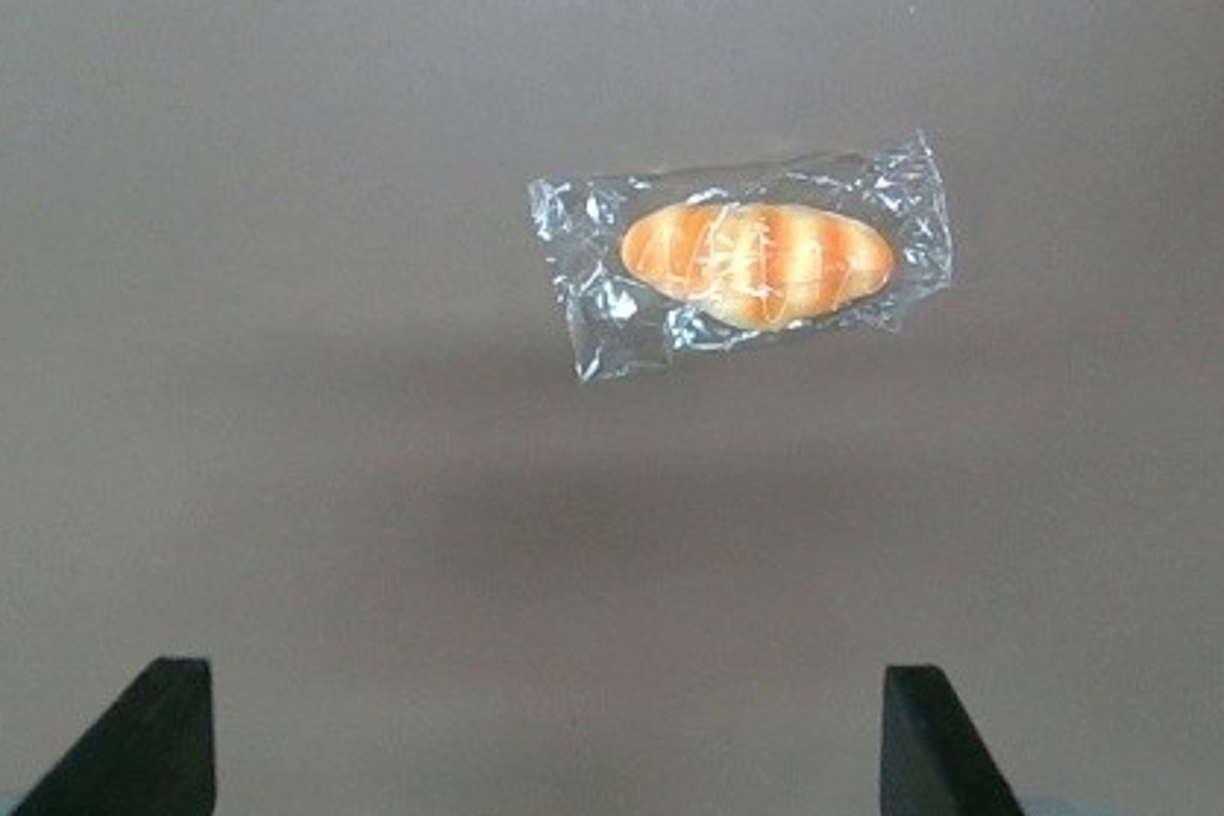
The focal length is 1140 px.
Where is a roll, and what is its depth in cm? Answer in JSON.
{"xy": [749, 259], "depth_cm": 53.8}
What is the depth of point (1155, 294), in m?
0.574
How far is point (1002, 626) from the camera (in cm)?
59.2
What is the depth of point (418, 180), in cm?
56.6
